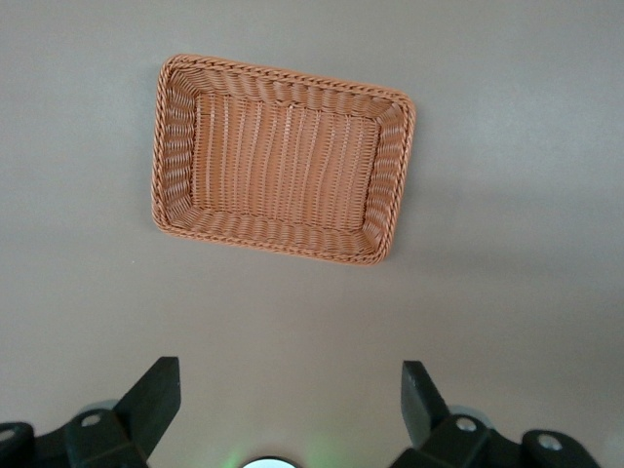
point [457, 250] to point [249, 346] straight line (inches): 15.2
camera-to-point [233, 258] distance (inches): 24.2
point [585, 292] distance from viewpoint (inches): 24.8
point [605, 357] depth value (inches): 25.9
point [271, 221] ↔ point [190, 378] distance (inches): 12.7
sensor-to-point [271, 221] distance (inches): 23.3
